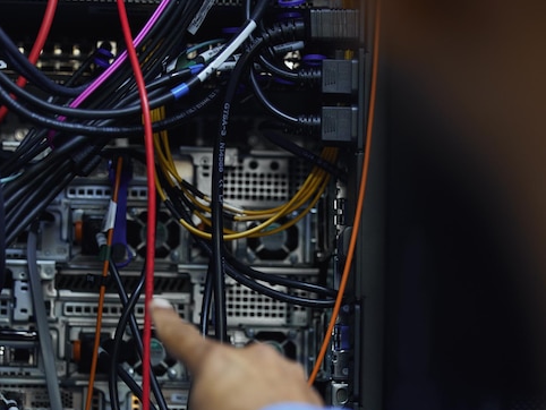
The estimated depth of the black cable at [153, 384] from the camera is 0.92m.
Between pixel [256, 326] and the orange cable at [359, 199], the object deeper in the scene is pixel [256, 326].
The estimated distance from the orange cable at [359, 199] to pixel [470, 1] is 0.17m.
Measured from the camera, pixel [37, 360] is 0.96m away.
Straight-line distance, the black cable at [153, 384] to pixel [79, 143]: 0.22m.
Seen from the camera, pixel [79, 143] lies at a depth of 0.84m.
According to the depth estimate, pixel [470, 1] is 0.82m from the camera.
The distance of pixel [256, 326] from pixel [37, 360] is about 0.20m.
